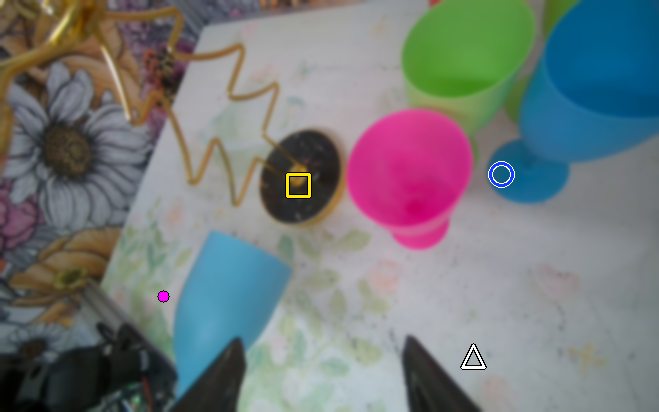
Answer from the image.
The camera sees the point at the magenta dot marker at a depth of 478 mm.
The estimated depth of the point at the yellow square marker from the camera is 374 mm.
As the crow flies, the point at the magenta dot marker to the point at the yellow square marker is 367 mm.
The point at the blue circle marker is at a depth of 279 mm.
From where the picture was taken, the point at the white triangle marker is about 256 mm away.
